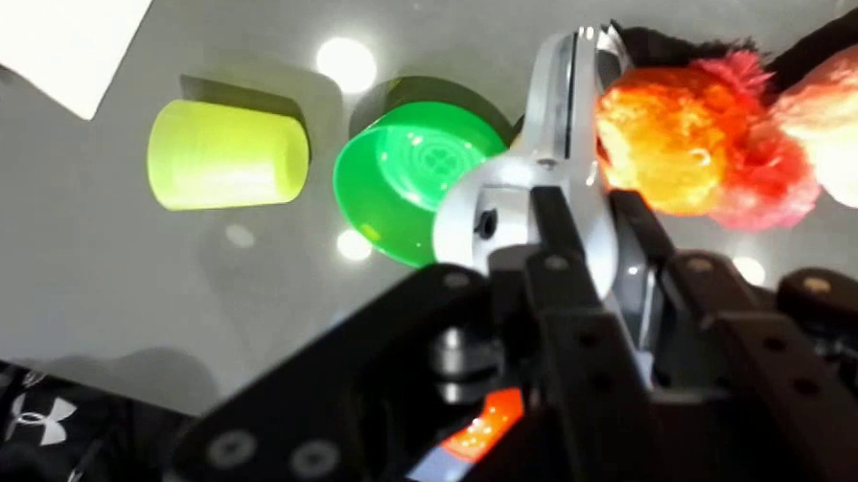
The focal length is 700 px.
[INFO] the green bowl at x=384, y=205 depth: 49.2 cm
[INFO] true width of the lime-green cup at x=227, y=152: 6.7 cm
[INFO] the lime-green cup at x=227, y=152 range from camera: 44.8 cm
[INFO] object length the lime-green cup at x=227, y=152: 10.0 cm
